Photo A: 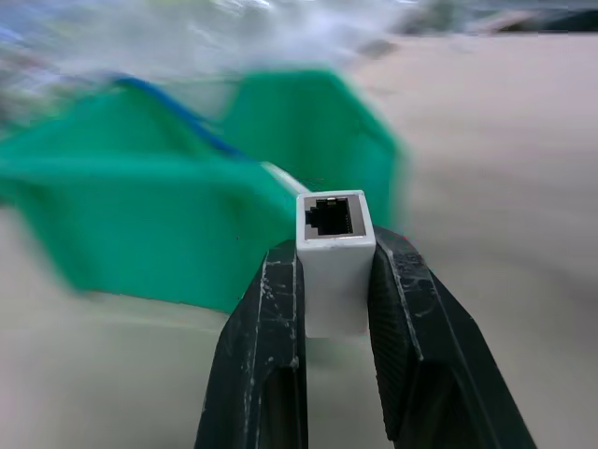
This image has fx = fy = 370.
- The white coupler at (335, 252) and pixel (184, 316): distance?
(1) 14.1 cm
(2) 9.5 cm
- 2
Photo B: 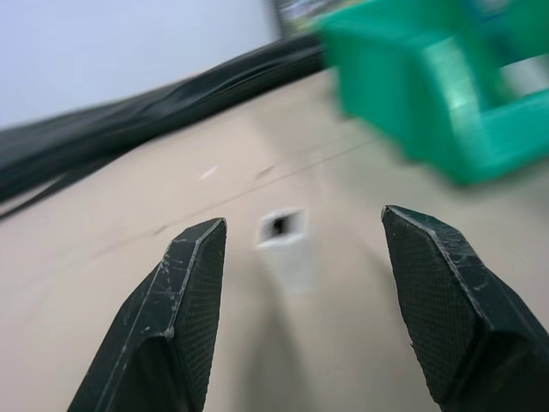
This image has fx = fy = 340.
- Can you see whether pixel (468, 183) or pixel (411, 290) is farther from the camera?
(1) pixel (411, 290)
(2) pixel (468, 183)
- 2
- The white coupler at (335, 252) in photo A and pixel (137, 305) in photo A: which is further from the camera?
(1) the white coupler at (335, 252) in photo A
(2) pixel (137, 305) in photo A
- 2
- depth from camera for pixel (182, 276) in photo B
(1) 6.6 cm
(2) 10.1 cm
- 1
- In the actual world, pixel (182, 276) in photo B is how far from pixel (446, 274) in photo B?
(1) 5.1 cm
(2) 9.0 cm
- 1
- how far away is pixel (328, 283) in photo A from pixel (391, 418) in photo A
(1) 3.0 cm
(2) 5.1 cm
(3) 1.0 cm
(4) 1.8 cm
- 1
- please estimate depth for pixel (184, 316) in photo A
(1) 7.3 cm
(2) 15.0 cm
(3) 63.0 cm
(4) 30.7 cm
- 2
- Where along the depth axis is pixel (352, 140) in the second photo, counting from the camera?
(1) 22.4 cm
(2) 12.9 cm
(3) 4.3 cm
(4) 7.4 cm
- 1
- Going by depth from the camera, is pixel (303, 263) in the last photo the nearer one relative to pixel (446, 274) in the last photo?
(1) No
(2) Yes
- 1
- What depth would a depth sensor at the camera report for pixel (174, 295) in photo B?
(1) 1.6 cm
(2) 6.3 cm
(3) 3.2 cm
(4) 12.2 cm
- 2
